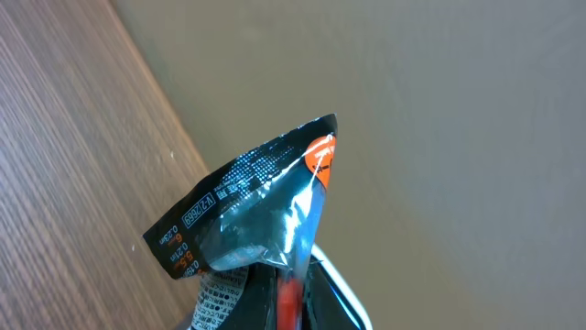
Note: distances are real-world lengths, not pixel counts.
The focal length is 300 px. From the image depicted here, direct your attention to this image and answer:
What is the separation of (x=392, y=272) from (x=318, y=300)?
0.676ft

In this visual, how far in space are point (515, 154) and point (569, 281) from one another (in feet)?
0.298

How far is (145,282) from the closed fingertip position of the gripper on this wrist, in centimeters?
14.1

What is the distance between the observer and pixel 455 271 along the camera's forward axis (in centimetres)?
22.6

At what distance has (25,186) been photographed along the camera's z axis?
171 millimetres

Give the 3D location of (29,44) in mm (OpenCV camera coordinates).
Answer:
(-200, -92, 226)

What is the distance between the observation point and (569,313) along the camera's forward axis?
19.7 centimetres

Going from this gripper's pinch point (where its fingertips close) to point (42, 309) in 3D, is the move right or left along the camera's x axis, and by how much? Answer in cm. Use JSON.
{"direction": "left", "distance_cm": 12.4}

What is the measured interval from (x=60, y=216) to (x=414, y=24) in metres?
0.266

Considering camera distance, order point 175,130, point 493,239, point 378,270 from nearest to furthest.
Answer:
point 493,239 < point 378,270 < point 175,130

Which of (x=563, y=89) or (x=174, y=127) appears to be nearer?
(x=563, y=89)

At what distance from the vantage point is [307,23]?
0.248 m

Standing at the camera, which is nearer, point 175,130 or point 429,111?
point 429,111

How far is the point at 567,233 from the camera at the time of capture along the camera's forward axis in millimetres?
193

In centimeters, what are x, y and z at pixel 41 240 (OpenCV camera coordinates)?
(-13.8, 4.2, 16.3)

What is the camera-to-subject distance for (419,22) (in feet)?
0.695

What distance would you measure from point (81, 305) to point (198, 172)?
144 millimetres

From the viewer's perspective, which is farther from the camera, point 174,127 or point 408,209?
point 174,127

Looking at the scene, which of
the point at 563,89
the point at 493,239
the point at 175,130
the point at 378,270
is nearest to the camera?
the point at 563,89

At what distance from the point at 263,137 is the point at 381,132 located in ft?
0.357

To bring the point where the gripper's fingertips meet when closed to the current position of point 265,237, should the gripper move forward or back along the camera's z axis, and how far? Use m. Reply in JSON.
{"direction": "back", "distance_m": 0.017}

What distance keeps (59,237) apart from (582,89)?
0.323m

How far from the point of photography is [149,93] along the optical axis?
11.70 inches

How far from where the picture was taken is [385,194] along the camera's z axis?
0.792 ft

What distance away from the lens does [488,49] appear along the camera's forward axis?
19.6 cm

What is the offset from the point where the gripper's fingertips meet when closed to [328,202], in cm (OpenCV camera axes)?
(3.4, -0.1, 16.9)

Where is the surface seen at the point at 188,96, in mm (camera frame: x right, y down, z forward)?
(-109, -72, 316)
